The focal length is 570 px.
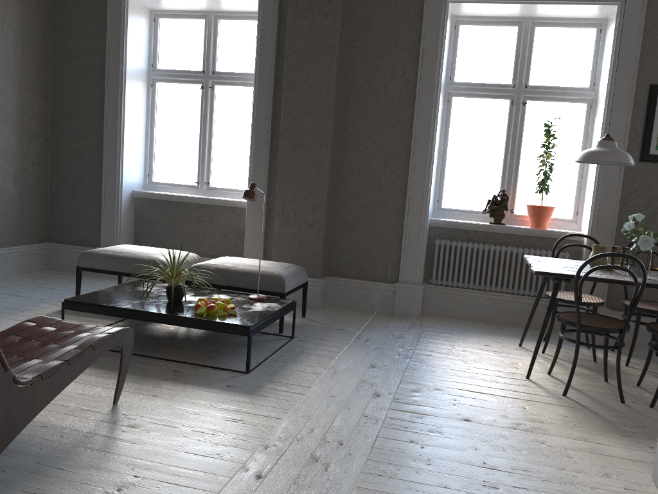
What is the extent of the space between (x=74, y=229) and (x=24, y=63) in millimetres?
1667

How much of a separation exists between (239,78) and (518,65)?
8.88 feet

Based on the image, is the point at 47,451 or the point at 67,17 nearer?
the point at 47,451

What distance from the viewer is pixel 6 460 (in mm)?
2251

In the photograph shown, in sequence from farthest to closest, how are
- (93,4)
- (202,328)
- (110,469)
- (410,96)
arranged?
(93,4), (410,96), (202,328), (110,469)

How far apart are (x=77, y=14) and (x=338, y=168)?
3.08 m

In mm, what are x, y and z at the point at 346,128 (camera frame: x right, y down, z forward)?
(-63, -1078, 5174)

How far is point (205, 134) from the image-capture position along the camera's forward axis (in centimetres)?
588

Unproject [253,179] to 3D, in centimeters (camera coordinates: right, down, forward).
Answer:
(-95, -64, 539)

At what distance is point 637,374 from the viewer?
4045mm

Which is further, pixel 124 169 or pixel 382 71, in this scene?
pixel 124 169

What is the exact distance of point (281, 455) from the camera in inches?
97.0

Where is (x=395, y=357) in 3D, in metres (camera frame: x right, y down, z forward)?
(0.29, 0.77, 3.96)

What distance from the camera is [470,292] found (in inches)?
206

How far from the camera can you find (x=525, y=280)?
516 cm

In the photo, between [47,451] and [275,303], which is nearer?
[47,451]

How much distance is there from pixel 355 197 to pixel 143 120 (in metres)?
2.50

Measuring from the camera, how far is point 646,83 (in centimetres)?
459

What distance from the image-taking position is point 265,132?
5317mm

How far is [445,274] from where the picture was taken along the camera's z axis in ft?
17.1

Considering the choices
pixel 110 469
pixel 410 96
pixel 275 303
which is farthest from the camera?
pixel 410 96

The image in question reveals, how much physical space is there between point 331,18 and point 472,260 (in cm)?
246

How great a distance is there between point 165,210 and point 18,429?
3.88 m
